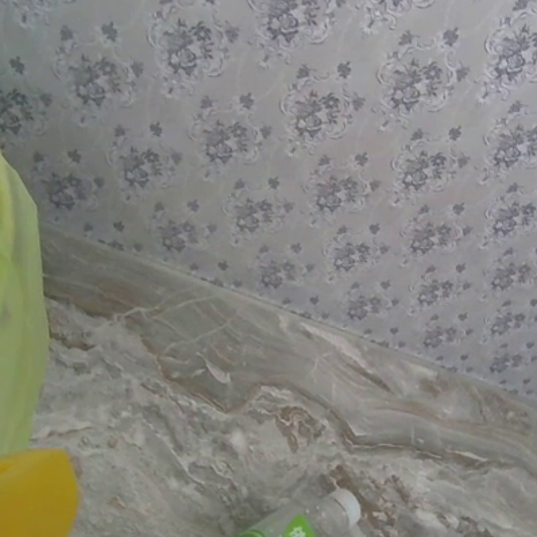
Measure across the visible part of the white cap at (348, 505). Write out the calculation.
Real span ≈ 3.0 cm
Opposite edges: (337, 490), (358, 519)
Span in pixels = √((358 - 337)² + (519 - 490)²) = 36 px
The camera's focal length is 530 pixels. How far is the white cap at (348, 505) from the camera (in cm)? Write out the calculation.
Distance = focal length · real span / span in pixels = 530 · 3.0 / 36 = 44.2 cm
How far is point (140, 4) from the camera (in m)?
0.395
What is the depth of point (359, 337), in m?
0.659
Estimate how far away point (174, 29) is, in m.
0.408
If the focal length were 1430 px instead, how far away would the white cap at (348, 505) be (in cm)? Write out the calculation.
Distance = focal length · real span / span in pixels = 1430 · 3.0 / 36 = 119.2 cm
